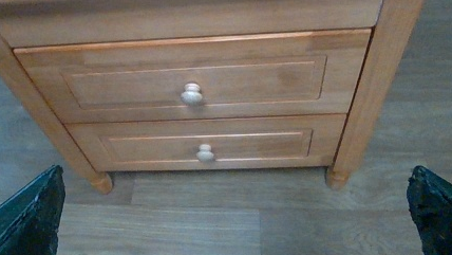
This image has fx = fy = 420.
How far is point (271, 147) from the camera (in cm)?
59.6
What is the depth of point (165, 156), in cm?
62.9
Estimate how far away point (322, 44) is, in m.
0.421
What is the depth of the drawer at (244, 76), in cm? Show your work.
Real size ≈ 36.5 cm
Edges: (38, 87), (359, 71)
Apparent size = √((359 - 38)² + (87 - 71)²) = 321 px
Depth = focal length · real size / apparent size = 420 · 36.5 / 321 = 47.8 cm
